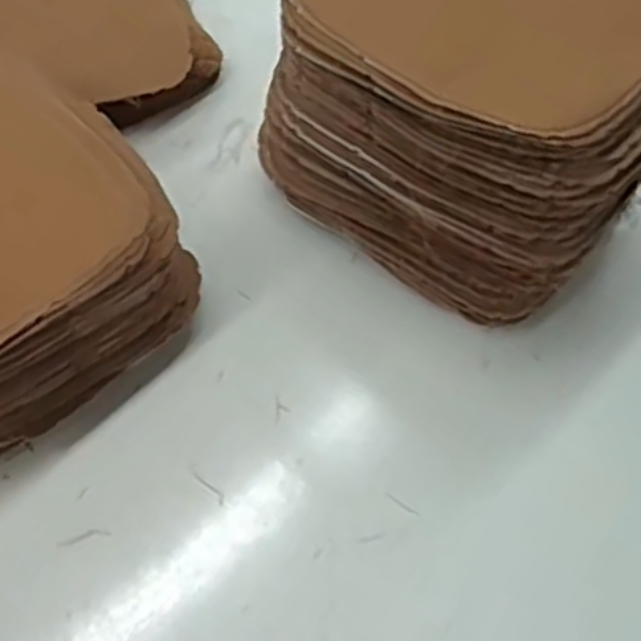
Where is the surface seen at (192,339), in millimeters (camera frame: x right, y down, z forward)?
(-56, 8, 386)

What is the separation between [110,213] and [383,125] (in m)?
0.110

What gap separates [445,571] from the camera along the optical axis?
342mm

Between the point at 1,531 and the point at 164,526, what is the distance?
62mm

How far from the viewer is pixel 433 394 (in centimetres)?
38.5

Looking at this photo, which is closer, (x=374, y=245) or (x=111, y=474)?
(x=111, y=474)

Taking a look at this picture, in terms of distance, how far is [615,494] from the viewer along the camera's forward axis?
37.0 centimetres

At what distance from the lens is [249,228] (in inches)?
16.62

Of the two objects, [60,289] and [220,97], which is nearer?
[60,289]

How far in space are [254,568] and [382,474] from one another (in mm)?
62

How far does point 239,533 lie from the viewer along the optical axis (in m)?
0.344

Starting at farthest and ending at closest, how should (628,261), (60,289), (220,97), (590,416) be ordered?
(220,97) > (628,261) > (590,416) > (60,289)

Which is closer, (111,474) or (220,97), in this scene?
(111,474)

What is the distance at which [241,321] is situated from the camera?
0.394 m

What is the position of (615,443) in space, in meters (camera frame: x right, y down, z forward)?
(0.111, 0.046, 0.381)

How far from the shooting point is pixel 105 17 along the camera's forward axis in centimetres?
45.1

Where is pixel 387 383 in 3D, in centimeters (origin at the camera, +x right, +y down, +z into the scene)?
(2.6, 2.5, 38.6)

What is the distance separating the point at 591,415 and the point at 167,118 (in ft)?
0.801

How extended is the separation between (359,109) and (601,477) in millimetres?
167

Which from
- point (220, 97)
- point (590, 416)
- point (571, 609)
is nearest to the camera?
point (571, 609)

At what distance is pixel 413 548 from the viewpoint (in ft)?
1.135

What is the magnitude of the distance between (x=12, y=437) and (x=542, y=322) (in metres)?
0.228

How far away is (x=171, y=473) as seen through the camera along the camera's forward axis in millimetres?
354
